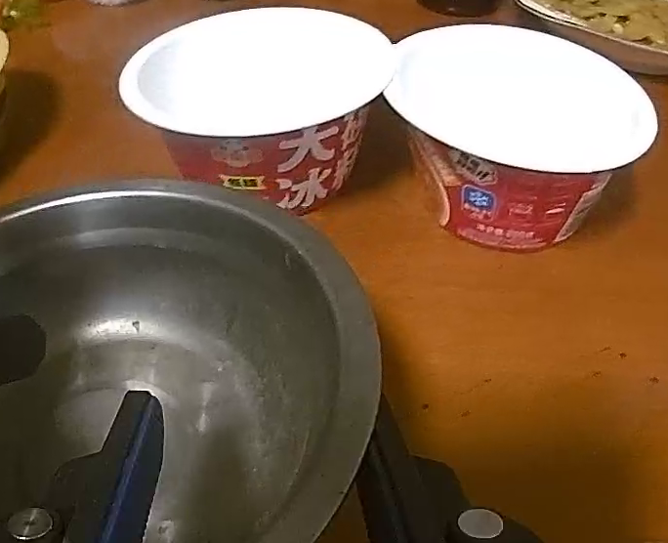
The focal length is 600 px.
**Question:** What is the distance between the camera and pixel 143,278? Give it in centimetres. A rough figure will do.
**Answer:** 17

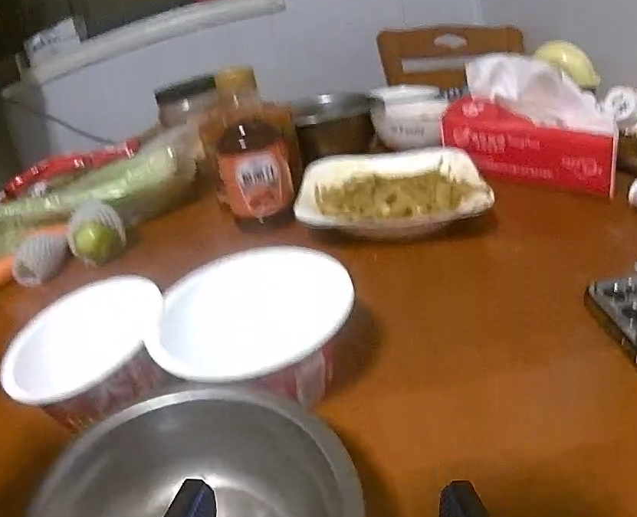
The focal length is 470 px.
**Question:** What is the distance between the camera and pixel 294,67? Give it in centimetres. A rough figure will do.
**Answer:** 139

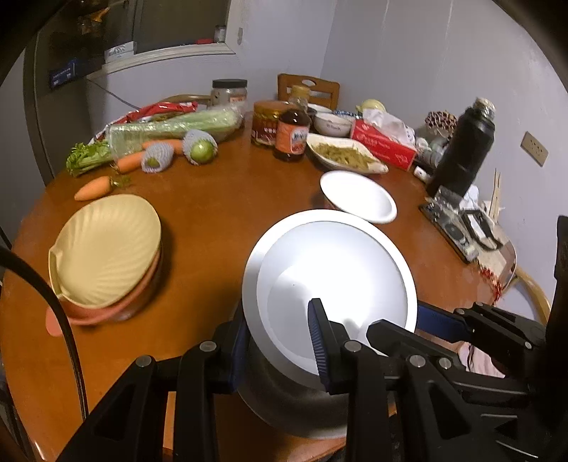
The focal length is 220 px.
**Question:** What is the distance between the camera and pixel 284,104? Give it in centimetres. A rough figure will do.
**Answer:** 41

